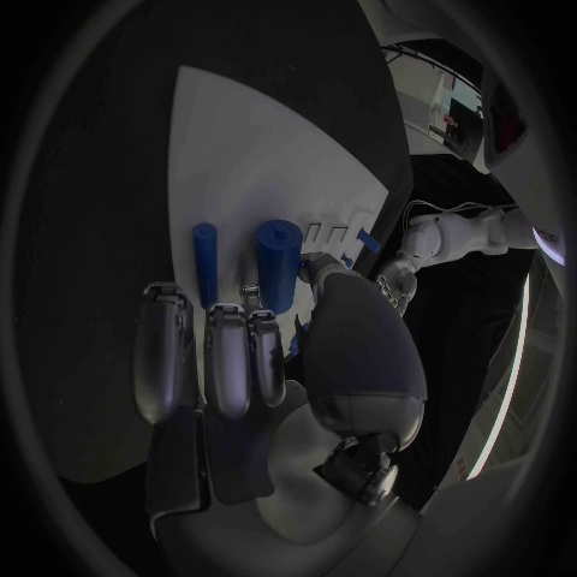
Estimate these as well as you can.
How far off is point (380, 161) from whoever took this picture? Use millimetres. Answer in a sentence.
Seen from the camera, point (380, 161) lies at a depth of 197 millimetres.
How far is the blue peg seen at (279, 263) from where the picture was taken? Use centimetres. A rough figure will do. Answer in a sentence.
From the viewpoint of this photo, the blue peg seen at (279, 263) is 11 centimetres away.
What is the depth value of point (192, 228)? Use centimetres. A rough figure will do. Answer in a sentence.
Point (192, 228) sits 8 centimetres from the camera.
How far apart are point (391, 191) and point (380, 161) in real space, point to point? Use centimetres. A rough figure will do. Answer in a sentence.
The distance from point (391, 191) to point (380, 161) is 15 centimetres.
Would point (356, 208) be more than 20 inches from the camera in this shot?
No.
